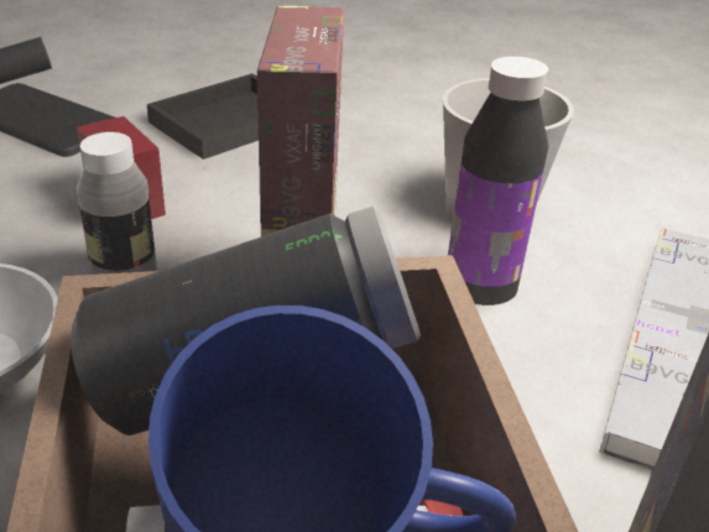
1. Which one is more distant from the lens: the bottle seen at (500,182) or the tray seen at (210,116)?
the tray
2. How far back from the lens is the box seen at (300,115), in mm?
about 389 mm
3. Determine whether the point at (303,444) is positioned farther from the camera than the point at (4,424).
no
